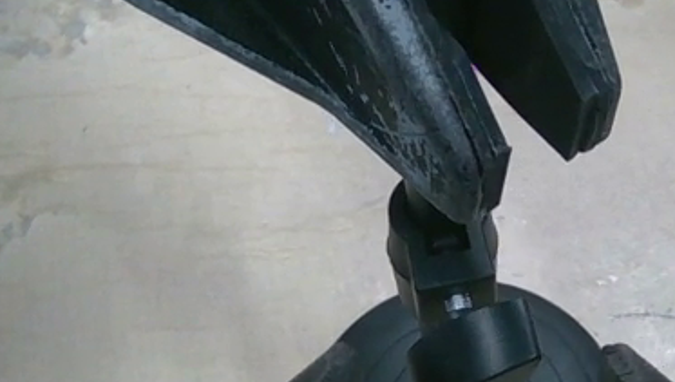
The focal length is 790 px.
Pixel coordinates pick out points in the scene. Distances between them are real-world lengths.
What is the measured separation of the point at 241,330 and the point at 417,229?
0.178 metres

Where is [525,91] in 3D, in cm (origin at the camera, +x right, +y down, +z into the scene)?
(2.5, -1.4, 10.6)

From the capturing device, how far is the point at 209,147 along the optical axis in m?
0.367

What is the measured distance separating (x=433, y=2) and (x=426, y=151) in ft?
0.067

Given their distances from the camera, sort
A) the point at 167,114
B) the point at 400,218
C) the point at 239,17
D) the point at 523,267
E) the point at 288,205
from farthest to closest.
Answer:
the point at 167,114
the point at 288,205
the point at 523,267
the point at 400,218
the point at 239,17

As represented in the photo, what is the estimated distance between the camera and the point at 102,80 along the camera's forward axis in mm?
402

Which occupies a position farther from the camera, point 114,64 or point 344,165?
point 114,64

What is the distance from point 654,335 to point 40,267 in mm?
247

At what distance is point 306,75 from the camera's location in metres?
0.116

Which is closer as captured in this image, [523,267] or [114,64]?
[523,267]

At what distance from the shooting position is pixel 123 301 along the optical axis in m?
0.329

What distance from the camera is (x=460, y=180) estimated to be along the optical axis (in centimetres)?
9.4

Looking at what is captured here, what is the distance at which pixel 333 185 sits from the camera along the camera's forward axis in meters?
0.342

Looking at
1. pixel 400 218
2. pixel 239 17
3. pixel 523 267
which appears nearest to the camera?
pixel 239 17

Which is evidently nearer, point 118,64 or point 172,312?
point 172,312

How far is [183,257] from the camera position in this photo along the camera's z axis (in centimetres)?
33.5

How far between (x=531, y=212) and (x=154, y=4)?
217 mm

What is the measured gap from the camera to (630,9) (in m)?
0.371

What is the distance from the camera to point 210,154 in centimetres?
36.4

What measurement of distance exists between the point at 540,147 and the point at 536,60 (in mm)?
241

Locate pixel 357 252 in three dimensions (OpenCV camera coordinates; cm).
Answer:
(0.9, 2.5, 32.1)

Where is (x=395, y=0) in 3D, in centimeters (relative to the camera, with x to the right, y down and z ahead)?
(0.7, -2.1, 9.0)

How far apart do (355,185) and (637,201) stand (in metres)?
0.118
